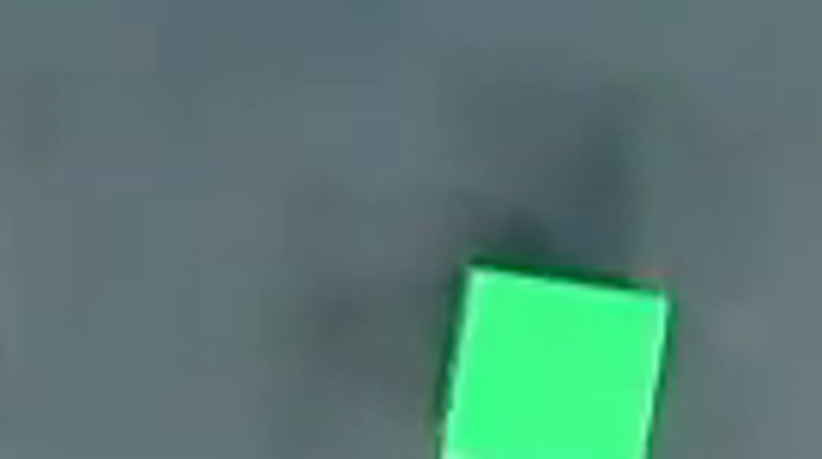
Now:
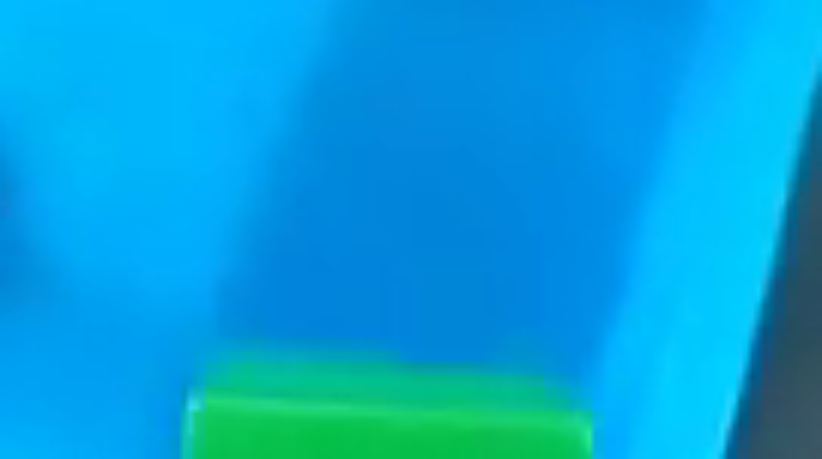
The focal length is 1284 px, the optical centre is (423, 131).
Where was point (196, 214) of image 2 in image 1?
out of view
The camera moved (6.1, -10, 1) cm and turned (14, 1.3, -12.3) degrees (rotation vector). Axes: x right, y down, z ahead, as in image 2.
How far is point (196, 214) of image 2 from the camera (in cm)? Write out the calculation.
Same point in image 1: out of view, so can't triangulate
Depth by eye: about 24.8 cm
